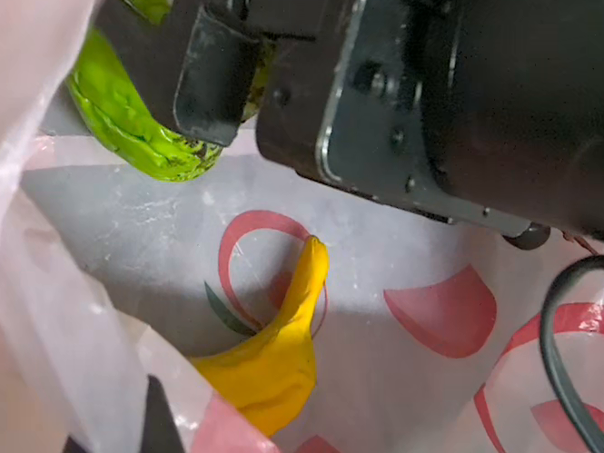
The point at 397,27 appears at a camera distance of 11.6 centimetres.
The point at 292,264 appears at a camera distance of 25.1 centimetres.
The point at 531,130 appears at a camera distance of 12.2 centimetres.
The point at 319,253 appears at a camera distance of 25.0 centimetres.
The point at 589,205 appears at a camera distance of 12.5 centimetres.
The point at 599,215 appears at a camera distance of 12.5 centimetres.
